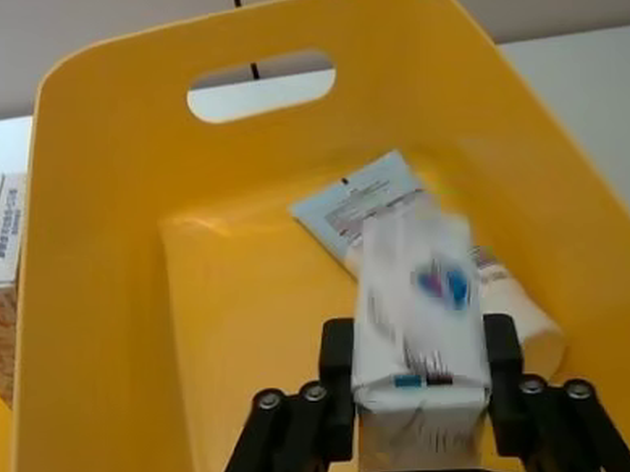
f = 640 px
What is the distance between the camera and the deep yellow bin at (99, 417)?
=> 0.23 metres.
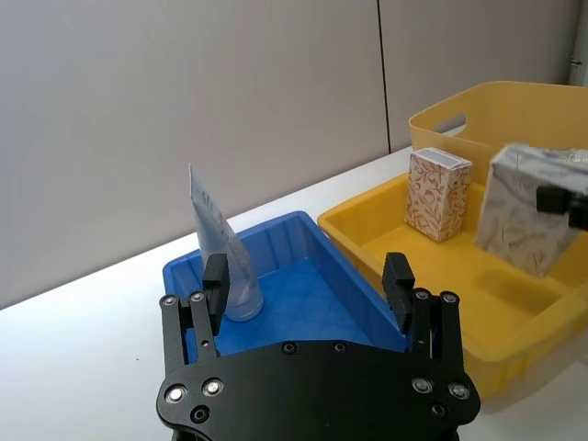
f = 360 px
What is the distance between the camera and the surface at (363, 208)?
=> 0.43 metres.
